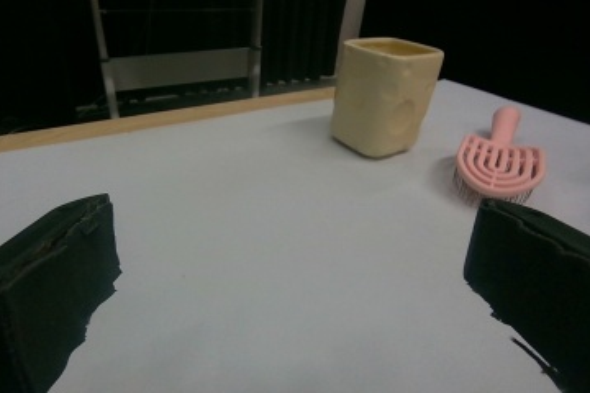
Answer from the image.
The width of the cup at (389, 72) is 10 cm.
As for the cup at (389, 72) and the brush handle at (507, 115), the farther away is the brush handle.
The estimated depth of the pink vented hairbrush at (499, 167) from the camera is 33 cm.
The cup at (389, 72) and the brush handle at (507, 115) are 22 cm apart.
